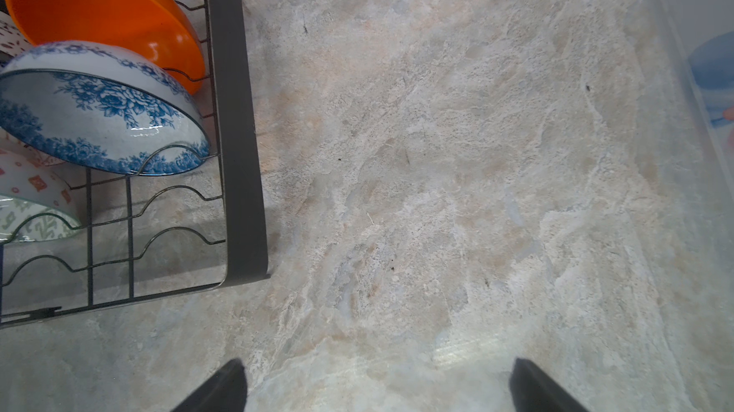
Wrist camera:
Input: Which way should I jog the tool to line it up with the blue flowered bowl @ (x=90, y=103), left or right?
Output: left
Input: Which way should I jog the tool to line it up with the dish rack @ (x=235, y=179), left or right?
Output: left
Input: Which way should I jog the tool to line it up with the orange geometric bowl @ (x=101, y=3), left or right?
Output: left
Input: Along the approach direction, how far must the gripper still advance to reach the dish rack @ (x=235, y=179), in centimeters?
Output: approximately 13.7 cm
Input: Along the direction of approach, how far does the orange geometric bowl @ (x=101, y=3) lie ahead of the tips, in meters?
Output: approximately 0.195 m
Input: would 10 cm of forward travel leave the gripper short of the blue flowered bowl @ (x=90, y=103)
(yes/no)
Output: yes
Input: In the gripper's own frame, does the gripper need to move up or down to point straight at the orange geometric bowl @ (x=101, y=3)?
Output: up
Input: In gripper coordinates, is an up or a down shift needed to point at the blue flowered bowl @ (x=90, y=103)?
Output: up
